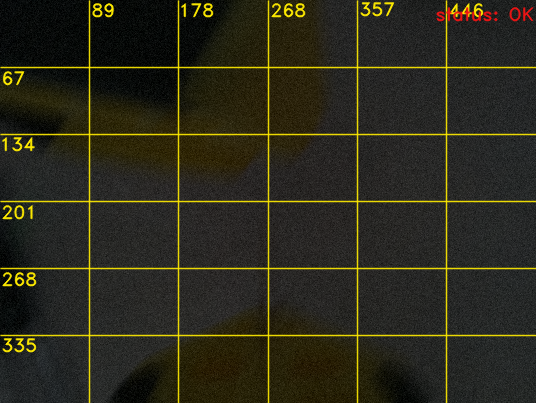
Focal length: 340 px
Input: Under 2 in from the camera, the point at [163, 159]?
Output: no
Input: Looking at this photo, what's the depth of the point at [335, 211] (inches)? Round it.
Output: about 8 in
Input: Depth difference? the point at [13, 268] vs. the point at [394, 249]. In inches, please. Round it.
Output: about 5 in
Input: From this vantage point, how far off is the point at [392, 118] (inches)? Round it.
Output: about 8 in
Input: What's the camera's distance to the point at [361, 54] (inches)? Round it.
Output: about 9 in
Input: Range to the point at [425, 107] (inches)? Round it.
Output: about 8 in
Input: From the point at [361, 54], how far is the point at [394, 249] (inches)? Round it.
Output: about 5 in
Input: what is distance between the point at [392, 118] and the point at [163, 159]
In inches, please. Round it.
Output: about 6 in
